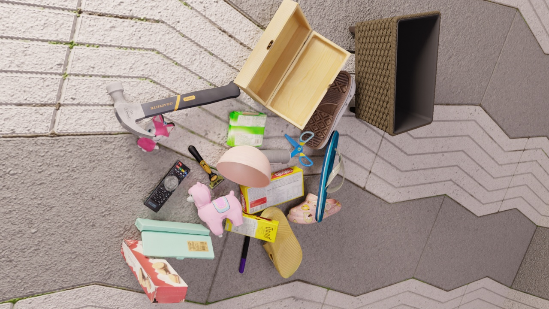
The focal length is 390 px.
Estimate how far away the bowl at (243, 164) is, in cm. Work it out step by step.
Edges: (216, 167), (270, 167)
Real span parallel to the image plane ≈ 14.7 cm
Apparent span = 270 − 216 = 54 px
Distance from the camera = focal length × real span ÷ apparent span = 390 × 14.7 ÷ 54 = 106.2 cm
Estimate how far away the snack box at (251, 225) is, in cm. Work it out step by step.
Edges: (226, 219), (277, 232)
Real span parallel to the image plane ≈ 15.0 cm
Apparent span = √((277 − 226)² + (232 − 219)²) = 53 px
Distance from the camera = focal length × real span ÷ apparent span = 390 × 15.0 ÷ 53 = 110.4 cm
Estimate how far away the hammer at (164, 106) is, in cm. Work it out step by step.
Edges: (107, 93), (240, 92)
Real span parallel to the image plane ≈ 31.8 cm
Apparent span = √((240 − 107)² + (93 − 92)²) = 133 px
Distance from the camera = focal length × real span ÷ apparent span = 390 × 31.8 ÷ 133 = 93.2 cm
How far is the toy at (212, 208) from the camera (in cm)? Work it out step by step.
Edges: (189, 188), (222, 235)
Real span parallel to the image plane ≈ 15.4 cm
Apparent span = √((222 − 189)² + (235 − 188)²) = 57 px
Distance from the camera = focal length × real span ÷ apparent span = 390 × 15.4 ÷ 57 = 105.4 cm
